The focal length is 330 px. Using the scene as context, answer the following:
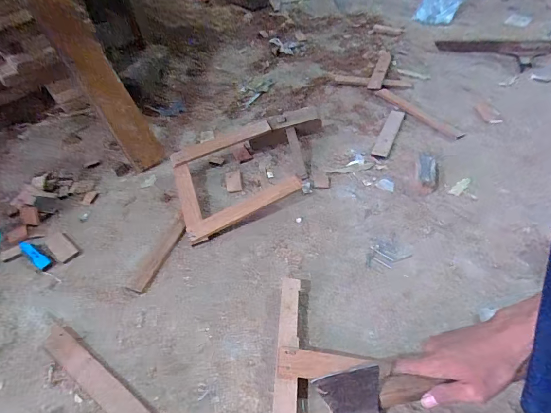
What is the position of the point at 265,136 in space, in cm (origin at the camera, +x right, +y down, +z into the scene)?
(-2.7, -17.1, 80.9)

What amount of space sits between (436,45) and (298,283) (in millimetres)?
1090

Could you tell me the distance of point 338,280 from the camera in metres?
0.59

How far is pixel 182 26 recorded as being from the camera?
133.5cm

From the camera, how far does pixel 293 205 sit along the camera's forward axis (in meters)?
0.72

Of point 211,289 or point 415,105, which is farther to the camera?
point 415,105

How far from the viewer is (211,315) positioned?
0.54 meters

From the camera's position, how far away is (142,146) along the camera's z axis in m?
0.80

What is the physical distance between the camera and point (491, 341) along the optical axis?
393 millimetres

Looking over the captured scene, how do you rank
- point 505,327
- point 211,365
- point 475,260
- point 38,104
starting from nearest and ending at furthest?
point 505,327
point 211,365
point 475,260
point 38,104

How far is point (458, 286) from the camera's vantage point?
0.58 meters

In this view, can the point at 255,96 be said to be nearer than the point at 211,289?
No

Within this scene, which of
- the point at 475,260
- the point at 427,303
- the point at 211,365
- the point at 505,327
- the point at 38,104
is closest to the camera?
the point at 505,327

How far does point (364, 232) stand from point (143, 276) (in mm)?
430

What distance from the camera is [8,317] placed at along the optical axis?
1.779 ft

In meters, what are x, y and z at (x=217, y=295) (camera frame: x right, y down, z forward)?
(-0.102, 0.155, 0.570)

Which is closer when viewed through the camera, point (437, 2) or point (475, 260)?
point (475, 260)

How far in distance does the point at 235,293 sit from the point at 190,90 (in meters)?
0.79

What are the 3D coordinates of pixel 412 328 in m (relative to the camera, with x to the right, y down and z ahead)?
(0.210, 0.190, 0.528)

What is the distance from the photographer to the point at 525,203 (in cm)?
70.3

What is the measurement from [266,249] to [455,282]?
33.5 cm

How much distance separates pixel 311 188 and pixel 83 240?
1.613 feet

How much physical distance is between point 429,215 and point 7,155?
1.04m
